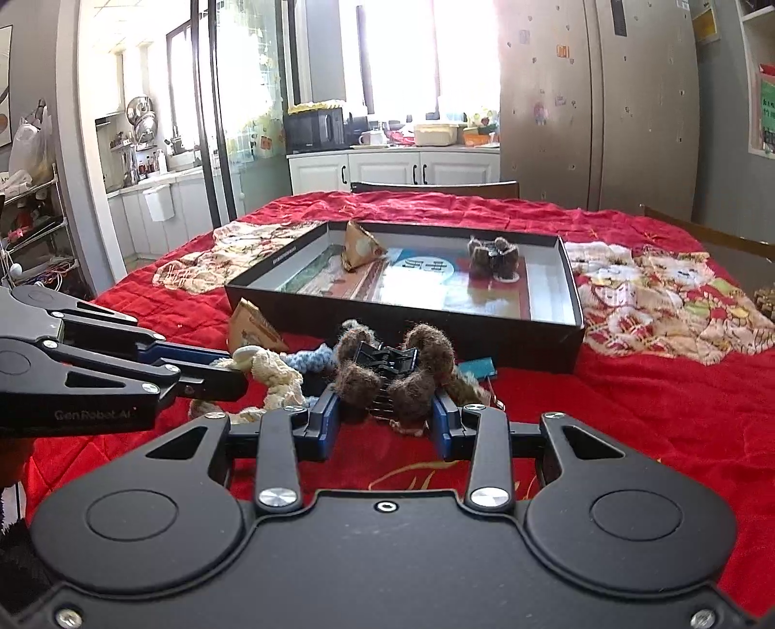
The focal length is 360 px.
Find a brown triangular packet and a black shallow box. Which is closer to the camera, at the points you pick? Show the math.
Brown triangular packet: pixel (362, 246), depth ~ 43.0 cm
Black shallow box: pixel (483, 339), depth ~ 25.8 cm
Depths: 25.8 < 43.0
Answer: black shallow box
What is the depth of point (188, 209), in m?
2.506
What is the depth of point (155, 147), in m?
3.126
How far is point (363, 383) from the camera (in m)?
0.126
